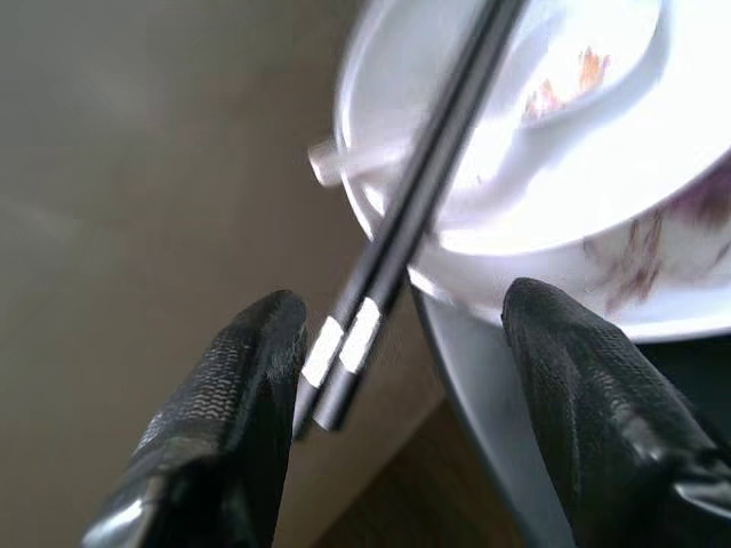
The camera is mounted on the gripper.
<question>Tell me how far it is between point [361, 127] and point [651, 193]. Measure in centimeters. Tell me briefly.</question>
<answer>About 11.0 cm apart.</answer>
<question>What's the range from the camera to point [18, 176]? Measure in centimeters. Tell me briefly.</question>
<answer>25.3 cm or so.</answer>
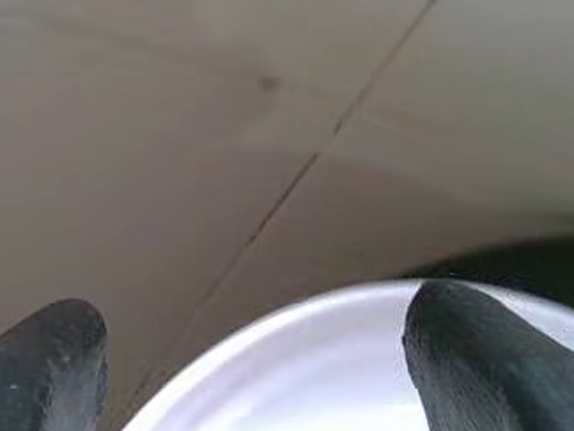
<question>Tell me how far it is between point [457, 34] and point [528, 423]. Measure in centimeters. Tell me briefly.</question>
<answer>About 14.3 cm apart.</answer>
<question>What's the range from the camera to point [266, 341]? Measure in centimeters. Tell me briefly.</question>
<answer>18.5 cm or so.</answer>
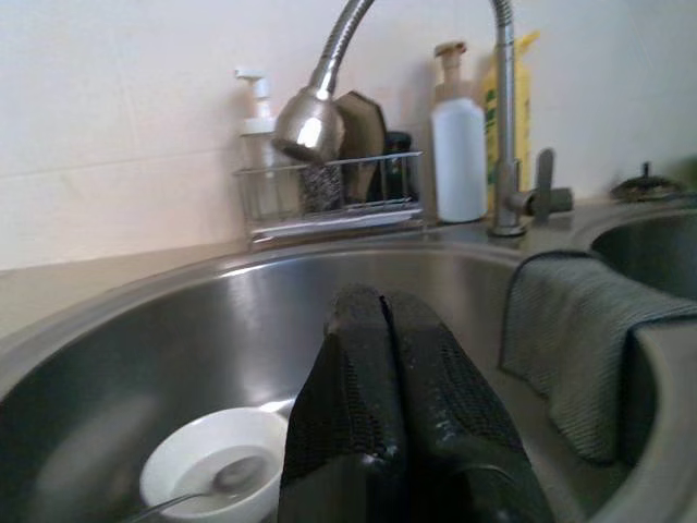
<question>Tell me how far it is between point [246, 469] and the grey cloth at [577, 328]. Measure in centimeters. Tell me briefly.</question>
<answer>About 26.7 cm apart.</answer>
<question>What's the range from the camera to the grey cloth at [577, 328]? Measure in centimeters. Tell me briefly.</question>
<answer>27.2 cm or so.</answer>
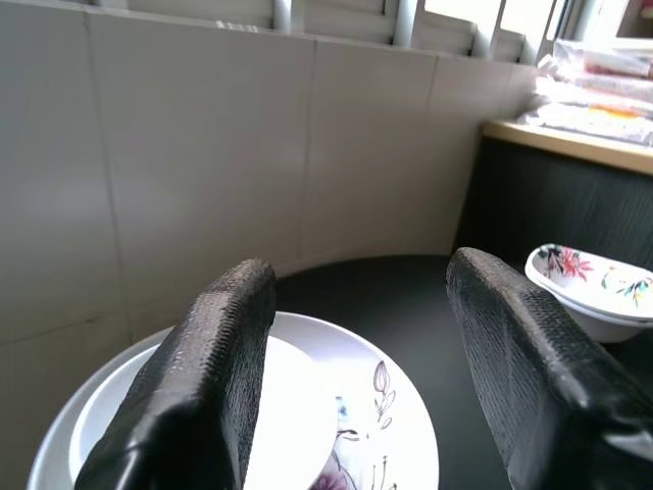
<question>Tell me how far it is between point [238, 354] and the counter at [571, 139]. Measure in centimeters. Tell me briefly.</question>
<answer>About 65.7 cm apart.</answer>
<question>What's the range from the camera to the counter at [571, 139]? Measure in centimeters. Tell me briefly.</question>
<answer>58.9 cm or so.</answer>
